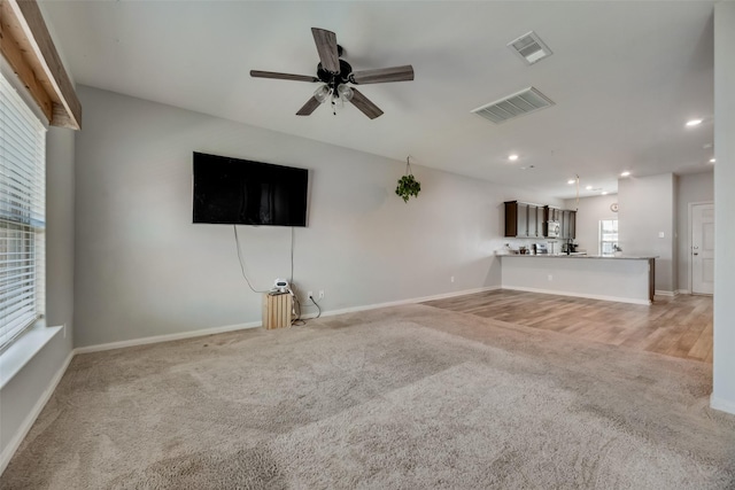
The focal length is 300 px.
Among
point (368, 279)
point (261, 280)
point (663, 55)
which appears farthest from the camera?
point (368, 279)

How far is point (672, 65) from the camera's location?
2613 millimetres

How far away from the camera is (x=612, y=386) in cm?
240

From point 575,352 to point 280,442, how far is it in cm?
300

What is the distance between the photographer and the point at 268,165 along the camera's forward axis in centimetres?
404

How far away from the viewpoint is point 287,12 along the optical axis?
2.11 meters

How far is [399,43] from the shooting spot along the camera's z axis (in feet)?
7.84

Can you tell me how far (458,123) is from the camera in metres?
3.92

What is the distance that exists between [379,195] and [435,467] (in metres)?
4.34

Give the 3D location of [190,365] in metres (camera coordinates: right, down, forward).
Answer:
(-1.64, 1.12, 2.80)

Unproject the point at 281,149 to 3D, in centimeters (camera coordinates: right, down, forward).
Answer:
(-121, -135, 428)

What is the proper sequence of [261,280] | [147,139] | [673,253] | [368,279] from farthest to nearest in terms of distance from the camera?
[673,253], [368,279], [261,280], [147,139]

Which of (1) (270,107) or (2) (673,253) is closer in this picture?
(1) (270,107)

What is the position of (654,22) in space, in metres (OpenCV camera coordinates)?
(2.03, -1.57, 2.13)

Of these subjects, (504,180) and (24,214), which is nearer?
(24,214)

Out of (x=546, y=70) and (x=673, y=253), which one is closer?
(x=546, y=70)

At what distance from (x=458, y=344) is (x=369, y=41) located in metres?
3.07

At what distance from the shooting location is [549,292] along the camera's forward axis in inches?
272

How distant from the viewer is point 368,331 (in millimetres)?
3918

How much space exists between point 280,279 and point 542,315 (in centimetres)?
412

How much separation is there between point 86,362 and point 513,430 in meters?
3.67

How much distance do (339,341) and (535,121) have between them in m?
3.64

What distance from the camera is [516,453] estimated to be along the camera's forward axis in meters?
1.64
